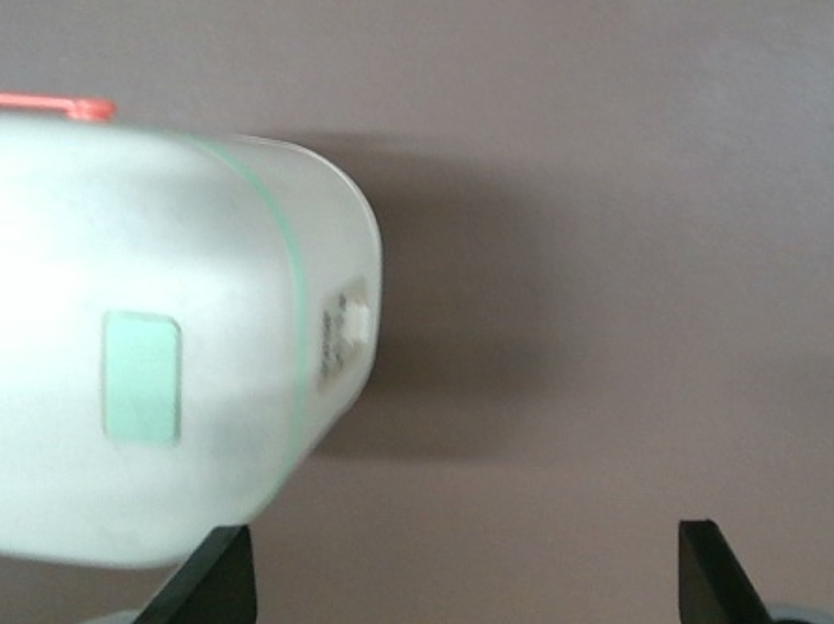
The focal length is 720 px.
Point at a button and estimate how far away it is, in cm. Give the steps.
Location: (144, 376)
Endpoints: (103, 378), (180, 378)
Apparent size = 180 - 103 = 77 px
Real size ≈ 2.6 cm
Distance from the camera = focal length × real size / apparent size = 720 × 2.6 / 77 = 24.3 cm
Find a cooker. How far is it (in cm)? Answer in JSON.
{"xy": [25, 253], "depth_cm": 23.1}
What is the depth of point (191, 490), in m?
0.25
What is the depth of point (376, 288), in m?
0.38
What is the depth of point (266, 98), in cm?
40.5
